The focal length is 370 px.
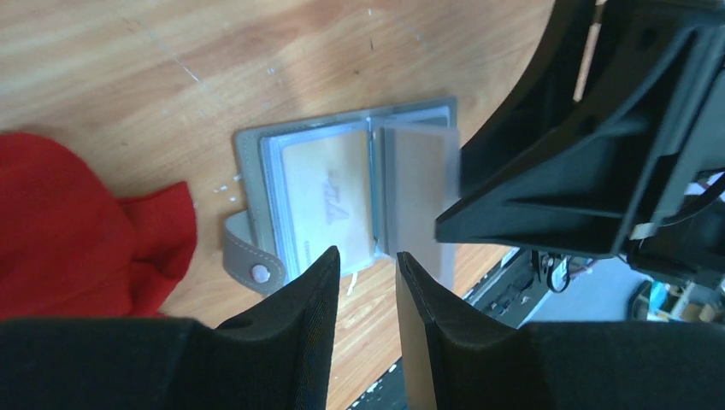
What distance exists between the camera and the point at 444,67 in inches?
9.99

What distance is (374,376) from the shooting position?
305 mm

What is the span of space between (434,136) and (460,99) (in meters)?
0.096

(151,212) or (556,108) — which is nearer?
(151,212)

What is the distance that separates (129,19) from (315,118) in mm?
92

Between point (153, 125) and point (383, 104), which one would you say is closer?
point (153, 125)

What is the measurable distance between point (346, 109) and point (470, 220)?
0.098 m

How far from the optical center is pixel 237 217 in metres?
0.192

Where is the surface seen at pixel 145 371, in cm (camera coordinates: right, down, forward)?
(-1.9, 1.4, 3.1)

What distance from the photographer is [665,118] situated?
13.0 cm

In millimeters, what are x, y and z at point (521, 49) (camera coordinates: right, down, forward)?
(124, -131, 300)

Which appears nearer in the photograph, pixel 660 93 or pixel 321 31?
pixel 660 93

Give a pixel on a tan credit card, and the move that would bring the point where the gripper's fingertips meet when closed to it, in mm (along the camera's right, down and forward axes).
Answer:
[329, 193], offset (-22, -27, 61)

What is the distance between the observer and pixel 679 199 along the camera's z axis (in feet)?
0.507

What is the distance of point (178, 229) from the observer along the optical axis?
0.174 meters

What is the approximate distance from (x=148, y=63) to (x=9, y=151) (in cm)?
5.8

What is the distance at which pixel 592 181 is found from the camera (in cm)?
16.3

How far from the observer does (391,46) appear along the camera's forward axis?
0.223 metres
